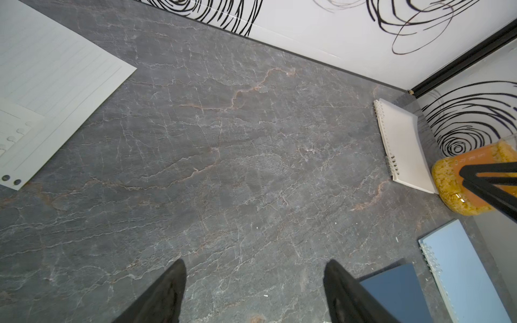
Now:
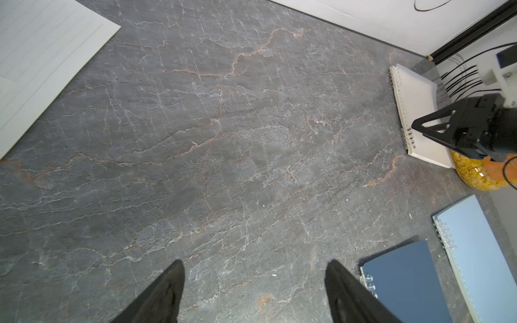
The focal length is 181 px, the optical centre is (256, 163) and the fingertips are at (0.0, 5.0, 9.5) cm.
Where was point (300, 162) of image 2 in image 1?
[291, 186]
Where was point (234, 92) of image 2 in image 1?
[232, 124]
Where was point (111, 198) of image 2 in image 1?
[118, 219]
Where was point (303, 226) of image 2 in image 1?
[293, 248]
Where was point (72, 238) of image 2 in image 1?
[80, 256]
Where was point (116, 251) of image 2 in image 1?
[120, 269]
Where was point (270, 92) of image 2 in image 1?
[265, 124]
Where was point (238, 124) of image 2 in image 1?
[235, 152]
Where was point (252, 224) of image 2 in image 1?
[246, 245]
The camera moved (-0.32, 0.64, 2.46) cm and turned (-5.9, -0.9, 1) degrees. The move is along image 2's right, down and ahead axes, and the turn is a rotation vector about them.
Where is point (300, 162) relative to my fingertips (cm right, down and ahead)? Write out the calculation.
In image 1: (291, 186)
Lens distortion: small
With the camera's turn undone = (291, 186) rotated by (5.9, 0.9, -1) degrees = (294, 167)
Shift in x = 294 - 300 = -6 px, too small to triangulate
Depth ≈ 25.6 cm
Right of the camera = (x - centre x) × depth / focal length = (300 - 256) × 25.6 / 181 = 6.2 cm
Down from the camera = (y - centre y) × depth / focal length = (162 - 163) × 25.6 / 181 = -0.1 cm
From the fingertips = (right, down, depth) - fingertips = (6.2, -0.1, 25.6) - (0.0, 5.0, 9.5) = (6.2, -5.1, 16.1) cm
Between the fingers? no
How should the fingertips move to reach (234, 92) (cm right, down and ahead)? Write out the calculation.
In image 1: (232, 124)
Lens distortion: small, but non-square pixels can throw off triangulation
Depth ≈ 24.7 cm
Right of the camera ≈ -3.1 cm
Down from the camera ≈ -9.0 cm
From the fingertips = (right, down, depth) - fingertips = (-3.1, -9.0, 24.7) - (0.0, 5.0, 9.5) = (-3.1, -14.0, 15.2) cm
Between the fingers? no
